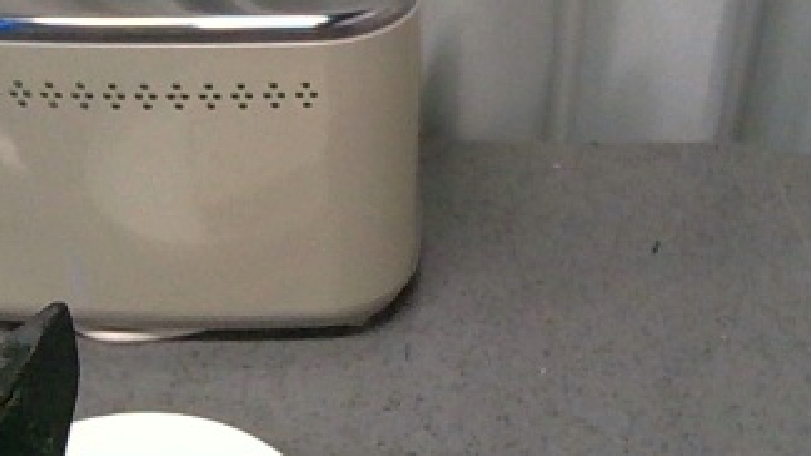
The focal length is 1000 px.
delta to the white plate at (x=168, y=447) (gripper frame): 10.1 centimetres to the left, 27.1 centimetres down, 22.1 centimetres forward
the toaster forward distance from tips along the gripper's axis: 28.6 centimetres
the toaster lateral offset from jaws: 10.8 centimetres to the left
